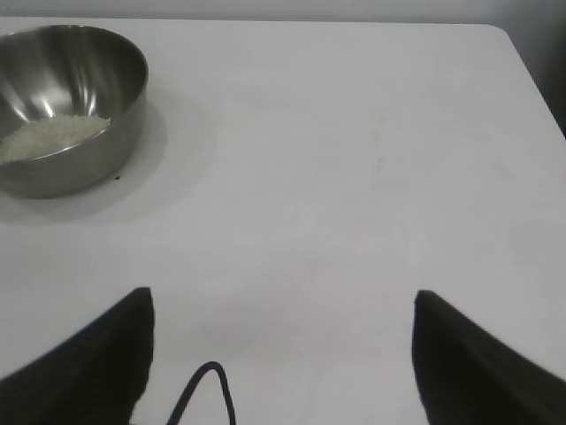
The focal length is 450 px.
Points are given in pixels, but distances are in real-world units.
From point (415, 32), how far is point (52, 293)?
1.876 feet

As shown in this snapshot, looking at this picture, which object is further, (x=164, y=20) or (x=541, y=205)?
(x=164, y=20)

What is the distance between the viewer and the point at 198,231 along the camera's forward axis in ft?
1.39

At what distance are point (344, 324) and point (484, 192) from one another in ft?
0.68

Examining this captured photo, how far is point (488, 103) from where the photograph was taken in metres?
0.55

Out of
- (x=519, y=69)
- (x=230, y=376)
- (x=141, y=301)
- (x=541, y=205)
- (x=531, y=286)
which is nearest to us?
(x=141, y=301)

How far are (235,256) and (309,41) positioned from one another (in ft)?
1.23

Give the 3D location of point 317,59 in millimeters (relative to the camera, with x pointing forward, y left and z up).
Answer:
(614, -43, 193)

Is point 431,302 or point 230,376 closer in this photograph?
point 431,302

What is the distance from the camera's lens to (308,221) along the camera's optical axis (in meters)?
0.43

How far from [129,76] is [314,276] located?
0.28 m

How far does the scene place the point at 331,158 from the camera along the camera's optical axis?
48.9 cm

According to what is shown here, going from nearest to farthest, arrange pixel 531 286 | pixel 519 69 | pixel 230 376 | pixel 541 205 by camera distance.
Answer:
pixel 230 376 → pixel 531 286 → pixel 541 205 → pixel 519 69

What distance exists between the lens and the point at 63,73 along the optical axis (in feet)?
1.65

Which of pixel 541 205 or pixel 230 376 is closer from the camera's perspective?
pixel 230 376

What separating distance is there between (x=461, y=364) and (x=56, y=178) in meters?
0.38

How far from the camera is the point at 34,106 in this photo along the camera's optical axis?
0.50m

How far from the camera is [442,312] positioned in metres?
0.11

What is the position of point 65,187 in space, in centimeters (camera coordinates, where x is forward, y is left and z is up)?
(41.3, 20.0, 1.4)

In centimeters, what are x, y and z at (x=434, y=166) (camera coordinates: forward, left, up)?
(48.1, -15.7, 3.8)

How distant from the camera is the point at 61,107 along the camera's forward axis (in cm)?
51.0

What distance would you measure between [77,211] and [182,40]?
318 mm

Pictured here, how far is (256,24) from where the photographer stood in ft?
2.21
